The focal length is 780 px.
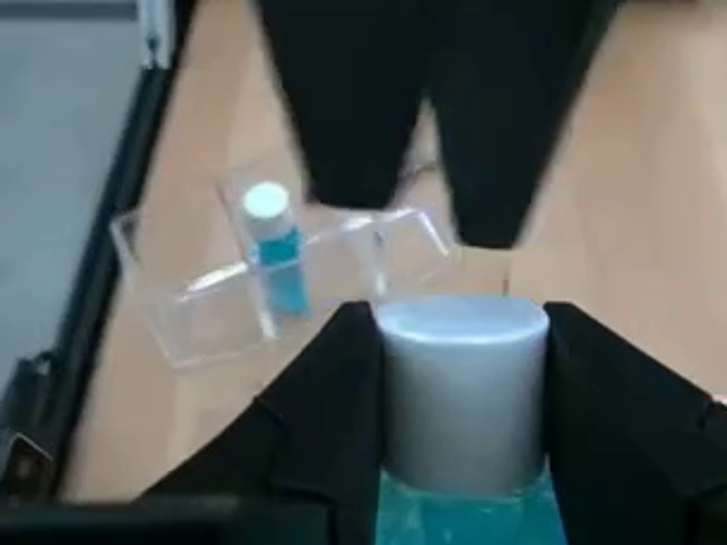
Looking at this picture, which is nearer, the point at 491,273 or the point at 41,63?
the point at 491,273

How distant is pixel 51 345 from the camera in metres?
0.459

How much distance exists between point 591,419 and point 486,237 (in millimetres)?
59

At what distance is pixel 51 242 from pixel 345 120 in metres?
1.530

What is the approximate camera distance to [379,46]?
9.0 centimetres

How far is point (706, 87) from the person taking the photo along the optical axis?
53.9cm

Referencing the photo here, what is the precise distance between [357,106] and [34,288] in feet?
4.882

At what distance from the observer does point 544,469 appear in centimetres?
9.9

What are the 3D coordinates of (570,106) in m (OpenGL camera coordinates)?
(0.037, 0.030, -0.135)

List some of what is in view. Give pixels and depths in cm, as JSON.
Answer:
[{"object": "white cap", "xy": [462, 369], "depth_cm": 9.1}]

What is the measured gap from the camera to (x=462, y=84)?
0.465ft

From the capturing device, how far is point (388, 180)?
3.77 inches

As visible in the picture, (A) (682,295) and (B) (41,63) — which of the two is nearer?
(A) (682,295)

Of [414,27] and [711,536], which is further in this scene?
[414,27]

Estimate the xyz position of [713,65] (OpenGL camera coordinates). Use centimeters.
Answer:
(25.8, 15.2, -55.0)

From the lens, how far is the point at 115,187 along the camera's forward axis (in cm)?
51.5

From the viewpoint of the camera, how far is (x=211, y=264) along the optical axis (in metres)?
0.484

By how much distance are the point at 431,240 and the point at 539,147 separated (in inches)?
13.77
